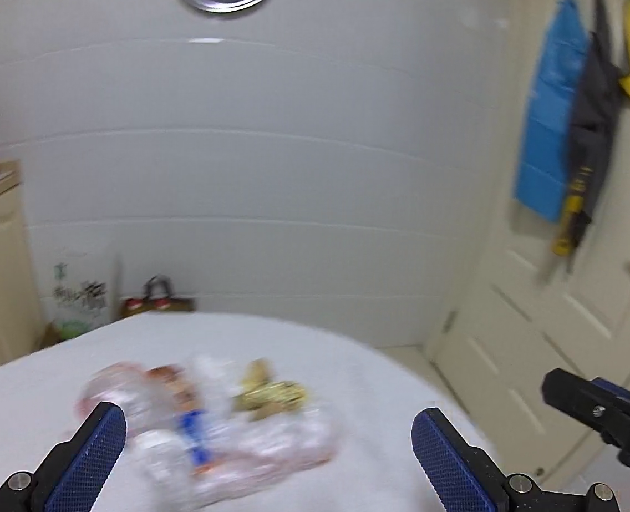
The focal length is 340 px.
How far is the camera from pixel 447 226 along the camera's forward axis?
3.889 feet

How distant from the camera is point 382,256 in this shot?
1.181 m

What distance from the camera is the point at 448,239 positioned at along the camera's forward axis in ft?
3.957

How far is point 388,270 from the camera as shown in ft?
3.955

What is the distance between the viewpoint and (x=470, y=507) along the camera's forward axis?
66 mm

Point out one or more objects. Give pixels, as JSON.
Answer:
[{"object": "white panelled wall", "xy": [266, 171]}, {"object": "yellow-gold wrapper", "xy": [269, 394]}, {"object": "cream door", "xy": [599, 283]}]

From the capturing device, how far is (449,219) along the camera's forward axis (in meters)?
1.179

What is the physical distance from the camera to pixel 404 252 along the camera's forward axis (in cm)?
118.9

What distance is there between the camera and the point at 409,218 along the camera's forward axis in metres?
1.150
